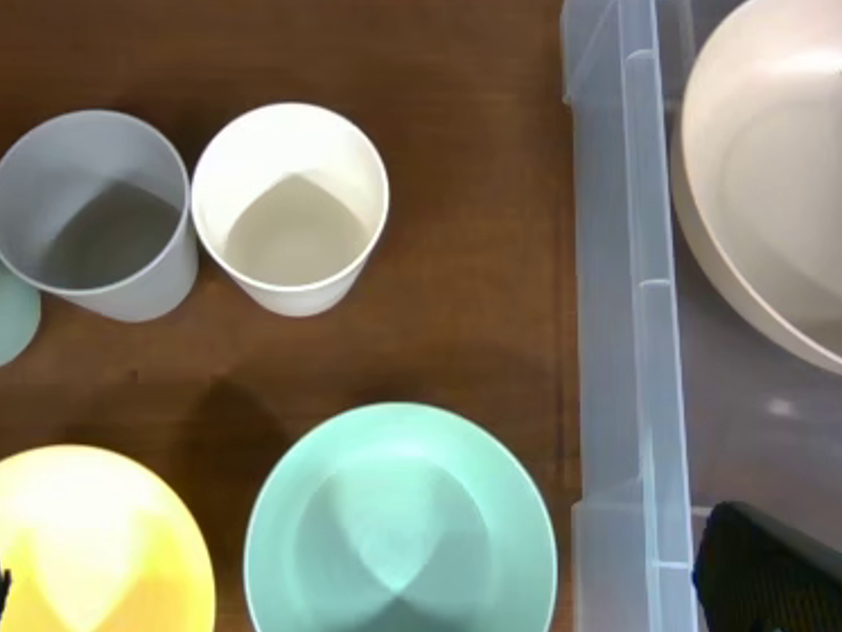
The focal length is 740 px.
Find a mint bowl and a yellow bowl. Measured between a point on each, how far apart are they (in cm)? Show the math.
Mint bowl: at (400, 542), depth: about 32.5 cm
Yellow bowl: at (84, 554), depth: about 31.9 cm
Gap in the image plane: about 13.9 cm
Depth gap = 32.5 - 31.9 = 0.6 cm
Distance = sqrt(gap in the image plane^2 + depth gap^2) = sqrt(13.9^2 + 0.6^2) = 13.9 cm
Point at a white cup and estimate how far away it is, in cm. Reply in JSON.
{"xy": [287, 206], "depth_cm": 35.8}
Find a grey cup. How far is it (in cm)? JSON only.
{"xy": [95, 213], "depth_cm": 34.6}
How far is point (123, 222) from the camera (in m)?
0.35
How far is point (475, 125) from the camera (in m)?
0.39
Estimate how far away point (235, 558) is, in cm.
32.2
